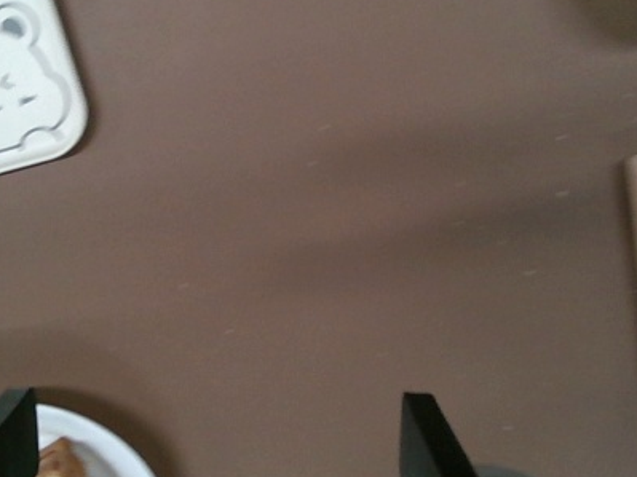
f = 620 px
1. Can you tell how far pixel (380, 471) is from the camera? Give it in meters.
Maybe 0.519 m.
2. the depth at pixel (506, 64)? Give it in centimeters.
The camera is 43.2 cm from pixel (506, 64).
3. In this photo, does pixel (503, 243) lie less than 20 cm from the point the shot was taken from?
No
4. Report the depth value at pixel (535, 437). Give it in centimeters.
About 51.6 cm from the camera.
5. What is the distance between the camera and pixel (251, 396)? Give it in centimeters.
It's roughly 49.6 cm from the lens.
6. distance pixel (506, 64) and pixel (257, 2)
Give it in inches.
Roughly 7.0 in in a straight line.
